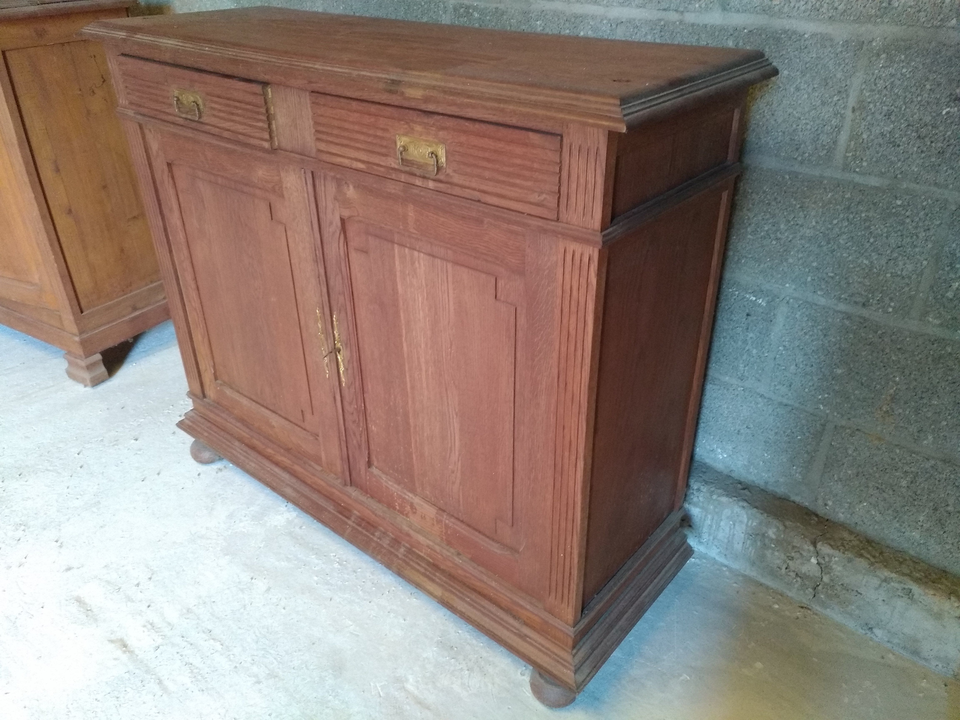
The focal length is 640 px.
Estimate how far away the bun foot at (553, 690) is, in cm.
125.4
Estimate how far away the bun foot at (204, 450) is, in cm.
182.4
